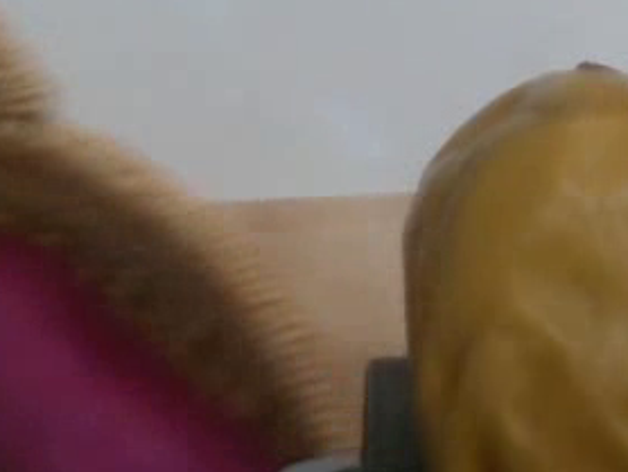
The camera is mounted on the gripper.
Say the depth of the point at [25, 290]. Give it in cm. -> approx. 30.8 cm
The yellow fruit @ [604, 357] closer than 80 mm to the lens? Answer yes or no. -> no
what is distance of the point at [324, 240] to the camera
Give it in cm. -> approx. 32.8 cm
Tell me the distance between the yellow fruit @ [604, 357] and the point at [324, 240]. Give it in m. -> approx. 0.192 m
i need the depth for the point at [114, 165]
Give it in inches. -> approx. 11.2 in
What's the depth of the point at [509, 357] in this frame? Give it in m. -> approx. 0.140 m
